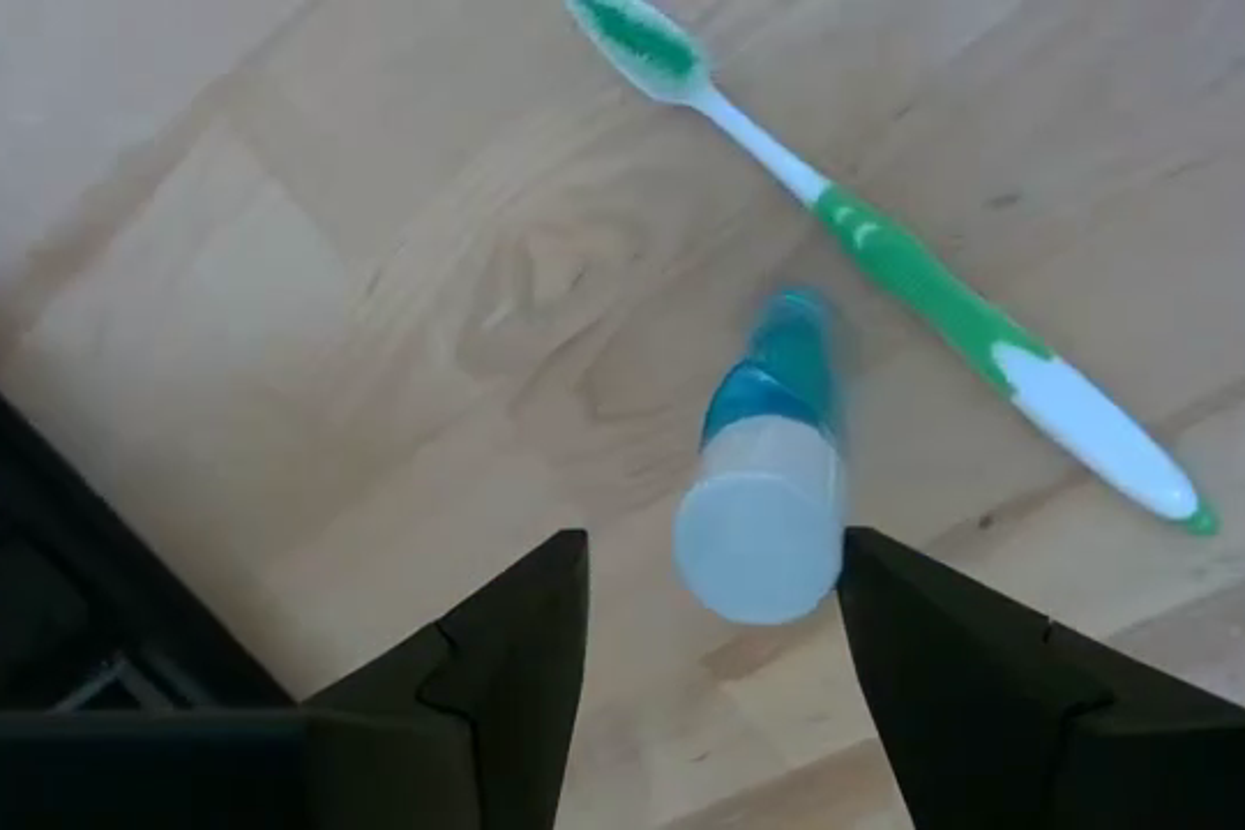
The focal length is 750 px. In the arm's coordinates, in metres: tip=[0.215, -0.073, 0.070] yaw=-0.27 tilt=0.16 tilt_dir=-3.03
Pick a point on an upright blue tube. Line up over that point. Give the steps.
Upright blue tube: at (771, 494)
Going straight down, the gripper lands at: (709, 552)
Gap right in the image ≈ 0.008 m
Gap up in the image ≈ 0.016 m
Image right, in the arm's axes = (cos(yaw), sin(yaw)) = (cos(-0.27), sin(-0.27)) = (0.964, -0.267)
Image up, in the arm's axes = (-sin(yaw), cos(yaw)) = (0.267, 0.964)
Move = gap right × image right + gap up × image up = 0.008 × (0.964, -0.267) + 0.016 × (0.267, 0.964) = (0.012, 0.013) m
New position = tip + move = (0.215, -0.073) + (0.012, 0.013) = (0.227, -0.060) m
Length of the move = √(0.012² + 0.013²) = 0.018 m
Lined up to begin with (within 0.02 m)? 0.018 < 0.02, so yes
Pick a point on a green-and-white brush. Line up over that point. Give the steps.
Green-and-white brush: at (888, 266)
Going straight down, the gripper lands at: (709, 552)
Gap right in the image ≈ 0.033 m
Gap up in the image ≈ 0.029 m
Image right, in the arm's axes = (cos(yaw), sin(yaw)) = (cos(-0.27), sin(-0.27)) = (0.964, -0.267)
Image up, in the arm's axes = (-sin(yaw), cos(yaw)) = (0.267, 0.964)
Move = gap right × image right + gap up × image up = 0.033 × (0.964, -0.267) + 0.029 × (0.267, 0.964) = (0.040, 0.019) m
New position = tip + move = (0.215, -0.073) + (0.040, 0.019) = (0.255, -0.054) m
Length of the move = √(0.040² + 0.019²) = 0.044 m
Lined up to begin with (within 0.02 m)? 0.044 ≥ 0.02, so no
